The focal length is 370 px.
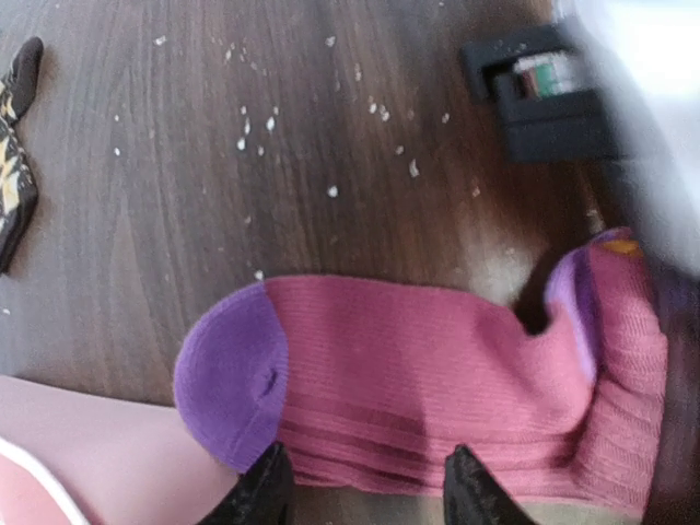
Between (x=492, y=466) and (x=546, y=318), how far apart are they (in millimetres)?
57

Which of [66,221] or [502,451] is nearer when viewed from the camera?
[502,451]

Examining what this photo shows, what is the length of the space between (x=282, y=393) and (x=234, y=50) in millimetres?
152

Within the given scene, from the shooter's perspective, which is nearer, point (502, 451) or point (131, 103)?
point (502, 451)

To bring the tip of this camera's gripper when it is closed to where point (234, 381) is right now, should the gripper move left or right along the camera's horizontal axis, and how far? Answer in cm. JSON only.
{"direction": "left", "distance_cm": 4.6}

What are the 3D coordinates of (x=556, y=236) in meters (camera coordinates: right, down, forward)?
(0.069, -0.013, 0.116)

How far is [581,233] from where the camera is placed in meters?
0.114

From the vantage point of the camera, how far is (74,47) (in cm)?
17.5

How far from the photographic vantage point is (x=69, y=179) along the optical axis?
0.163 meters

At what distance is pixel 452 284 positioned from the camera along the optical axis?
12.2 centimetres

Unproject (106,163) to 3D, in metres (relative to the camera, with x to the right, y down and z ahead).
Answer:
(-0.132, -0.057, 0.156)

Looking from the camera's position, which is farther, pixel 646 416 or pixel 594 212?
pixel 594 212

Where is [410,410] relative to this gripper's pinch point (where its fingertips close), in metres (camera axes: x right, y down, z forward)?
(0.017, -0.006, 0.027)

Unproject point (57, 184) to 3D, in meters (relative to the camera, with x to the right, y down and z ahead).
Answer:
(-0.181, -0.053, 0.165)

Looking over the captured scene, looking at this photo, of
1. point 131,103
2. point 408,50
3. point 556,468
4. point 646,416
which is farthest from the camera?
point 131,103

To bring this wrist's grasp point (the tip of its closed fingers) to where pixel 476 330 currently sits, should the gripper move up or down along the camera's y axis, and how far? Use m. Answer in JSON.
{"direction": "up", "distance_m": 0.034}

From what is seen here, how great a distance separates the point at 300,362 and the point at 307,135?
0.085 meters

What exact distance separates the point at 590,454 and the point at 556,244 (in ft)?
0.241

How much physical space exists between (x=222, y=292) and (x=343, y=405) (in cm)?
6.3

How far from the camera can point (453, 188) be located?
12.3cm

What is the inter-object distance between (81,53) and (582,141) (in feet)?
0.945

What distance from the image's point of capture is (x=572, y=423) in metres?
0.105

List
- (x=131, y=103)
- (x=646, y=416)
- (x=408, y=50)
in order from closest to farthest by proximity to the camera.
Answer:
(x=646, y=416), (x=408, y=50), (x=131, y=103)

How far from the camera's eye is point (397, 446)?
0.120 meters

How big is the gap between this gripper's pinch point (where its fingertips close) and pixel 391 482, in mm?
38

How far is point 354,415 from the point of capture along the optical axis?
0.124m

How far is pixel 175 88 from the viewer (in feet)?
0.491
